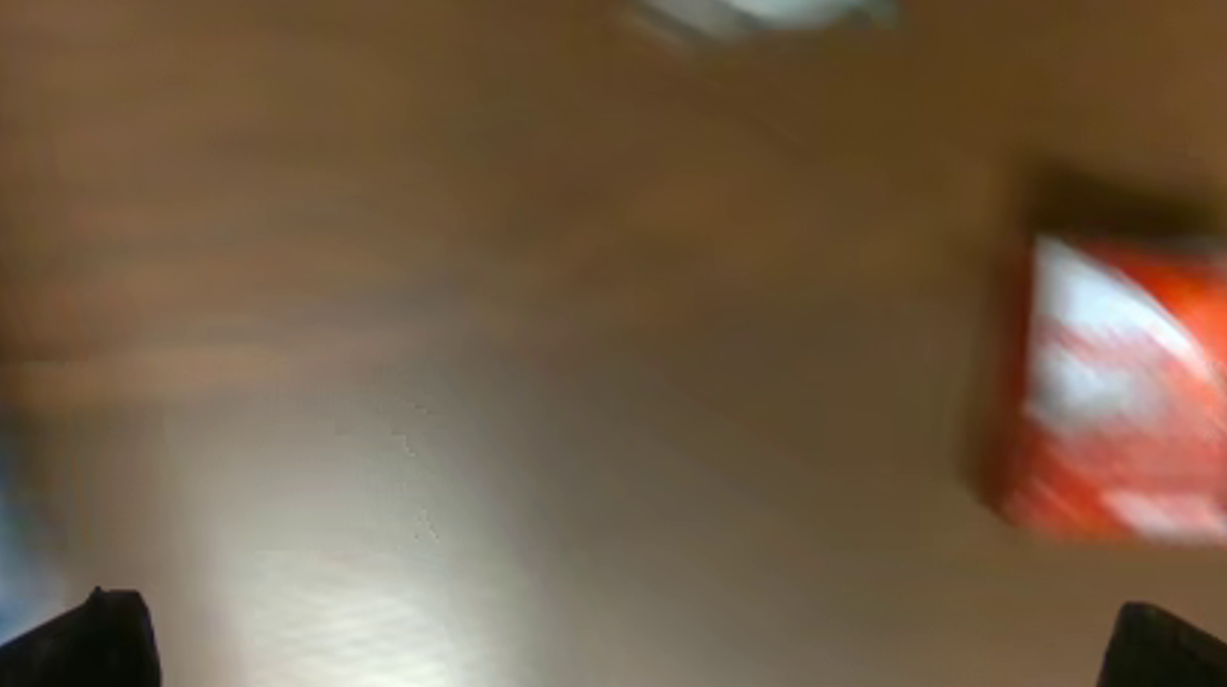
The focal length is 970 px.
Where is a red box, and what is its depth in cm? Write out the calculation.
Location: (1151, 324)
Opposite edges: (1125, 536), (1161, 245)
Apparent size = √((1161 − 1125)² + (536 − 245)²) = 293 px
True size ≈ 8.9 cm
Depth = focal length × true size / apparent size = 970 × 8.9 / 293 = 29.5 cm
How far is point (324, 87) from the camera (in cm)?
27.5
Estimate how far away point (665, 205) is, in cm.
29.1
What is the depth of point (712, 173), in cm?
29.0
